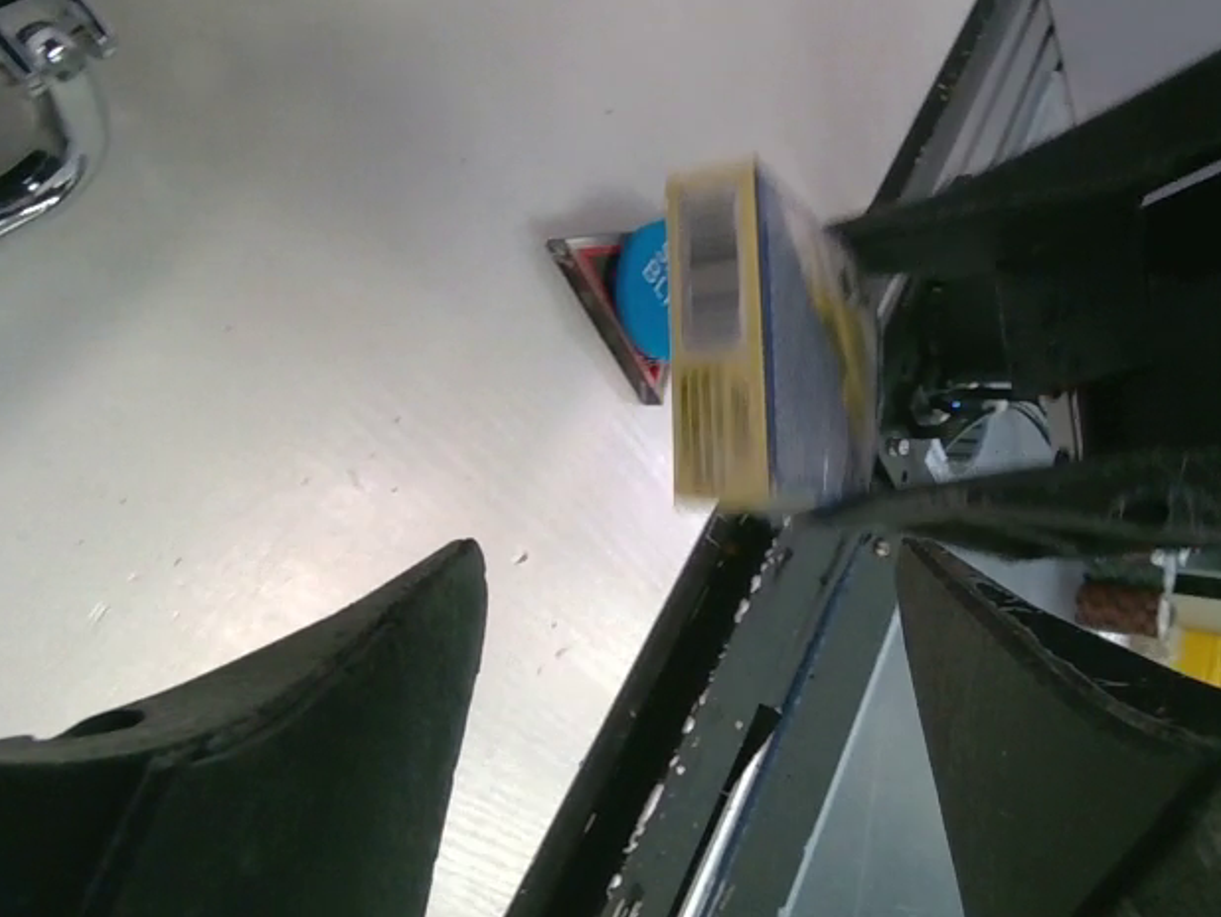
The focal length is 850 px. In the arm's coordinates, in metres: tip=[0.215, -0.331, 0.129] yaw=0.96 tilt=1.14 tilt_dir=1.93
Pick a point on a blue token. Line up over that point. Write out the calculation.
Blue token: at (641, 273)
Where the gripper would land: (346, 512)
Gap right in the picture: about 0.096 m
Gap up in the picture: about 0.073 m
Picture right, in the arm's axes = (cos(yaw), sin(yaw)) = (cos(0.96), sin(0.96)) = (0.574, 0.819)
Picture up, in the arm's axes = (-sin(yaw), cos(yaw)) = (-0.819, 0.574)
Move = gap right * picture right + gap up * picture up = 0.096 * (0.574, 0.819) + 0.073 * (-0.819, 0.574) = (-0.005, 0.121) m
Target = tip + move = (0.215, -0.331) + (-0.005, 0.121) = (0.210, -0.210) m
Length of the move = sqrt((-0.005)^2 + 0.121^2) = 0.121 m
Lined up before the move (within 0.02 m)? 0.121 >= 0.02, so no
